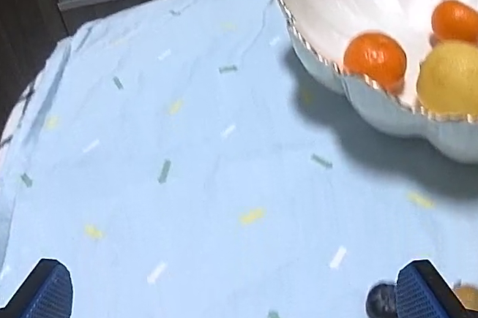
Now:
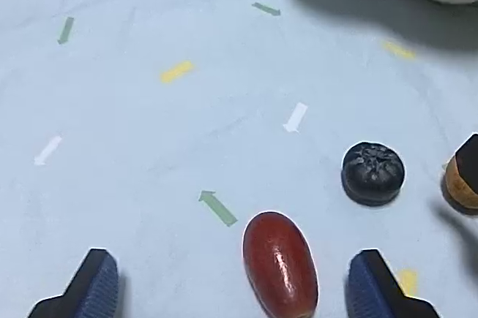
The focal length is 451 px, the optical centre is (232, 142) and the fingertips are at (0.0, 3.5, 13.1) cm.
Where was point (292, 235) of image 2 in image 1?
out of view
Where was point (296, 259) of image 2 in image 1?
out of view
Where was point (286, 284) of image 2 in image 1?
out of view
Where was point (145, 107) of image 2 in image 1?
[229, 245]
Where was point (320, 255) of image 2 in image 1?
out of view
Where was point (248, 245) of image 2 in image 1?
out of view
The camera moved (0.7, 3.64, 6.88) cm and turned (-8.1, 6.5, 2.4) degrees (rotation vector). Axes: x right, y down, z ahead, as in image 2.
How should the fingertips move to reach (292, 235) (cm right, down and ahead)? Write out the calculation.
In image 1: out of view, so can't triangulate
Depth by eye ≈ 12.7 cm
Right of the camera = (x - centre x) * depth / focal length = (292 - 232) * 12.7 / 451 = 1.7 cm
Down from the camera = (y - centre y) * depth / focal length = (235 - 142) * 12.7 / 451 = 2.6 cm
Offset = (right, down, depth) - fingertips = (1.7, 2.6, 12.7) - (0.0, 3.5, 13.1) = (1.7, -0.9, -0.4) cm
Would closing now pinch that exact spot? yes
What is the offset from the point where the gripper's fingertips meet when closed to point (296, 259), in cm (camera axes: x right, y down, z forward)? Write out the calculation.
In image 1: out of view, so can't triangulate
Depth by eye ≈ 12.2 cm
Right of the camera ≈ 1.8 cm
Down from the camera ≈ 3.3 cm
Offset = (right, down, depth) - fingertips = (1.8, 3.3, 12.2) - (0.0, 3.5, 13.1) = (1.8, -0.2, -0.9) cm
Would closing now pinch that exact spot? yes
